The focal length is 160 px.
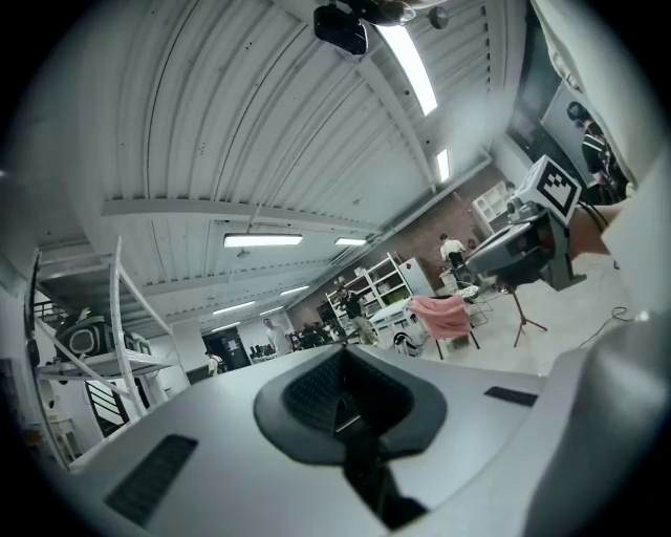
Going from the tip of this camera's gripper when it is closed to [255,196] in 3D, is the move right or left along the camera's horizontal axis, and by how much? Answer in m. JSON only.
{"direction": "left", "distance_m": 1.055}

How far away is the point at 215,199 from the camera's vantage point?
1.47 metres

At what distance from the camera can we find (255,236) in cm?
191.2

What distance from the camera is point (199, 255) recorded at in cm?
208.1

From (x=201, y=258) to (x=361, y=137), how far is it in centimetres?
301.5

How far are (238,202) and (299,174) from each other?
33.23 inches

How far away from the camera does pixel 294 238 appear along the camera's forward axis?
241.9 cm

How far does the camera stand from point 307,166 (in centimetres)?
175.4

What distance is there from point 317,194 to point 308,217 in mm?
410

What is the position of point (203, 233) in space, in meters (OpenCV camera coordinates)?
(-1.853, -0.478, 1.779)

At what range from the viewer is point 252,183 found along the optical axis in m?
1.57

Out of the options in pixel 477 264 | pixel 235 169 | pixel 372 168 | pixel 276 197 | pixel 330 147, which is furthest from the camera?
pixel 372 168

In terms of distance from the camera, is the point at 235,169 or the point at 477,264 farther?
the point at 235,169

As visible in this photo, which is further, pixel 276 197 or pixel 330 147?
pixel 276 197

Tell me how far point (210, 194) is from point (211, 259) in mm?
1418

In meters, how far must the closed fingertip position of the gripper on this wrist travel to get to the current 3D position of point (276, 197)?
2.27

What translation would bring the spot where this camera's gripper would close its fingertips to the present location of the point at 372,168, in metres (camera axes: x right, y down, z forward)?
(0.554, -1.665, 2.171)

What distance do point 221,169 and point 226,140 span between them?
0.32 metres

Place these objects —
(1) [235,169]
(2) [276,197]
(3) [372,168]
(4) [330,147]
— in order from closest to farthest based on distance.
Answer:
(1) [235,169]
(4) [330,147]
(2) [276,197]
(3) [372,168]

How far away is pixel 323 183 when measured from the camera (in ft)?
7.02

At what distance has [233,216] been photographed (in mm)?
1601

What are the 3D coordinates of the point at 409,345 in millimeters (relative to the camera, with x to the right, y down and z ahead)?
(1127, 1230, 2226)

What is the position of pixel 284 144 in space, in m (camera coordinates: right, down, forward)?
(-0.550, -1.280, 1.344)

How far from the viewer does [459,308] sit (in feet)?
5.23

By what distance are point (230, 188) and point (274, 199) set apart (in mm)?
620
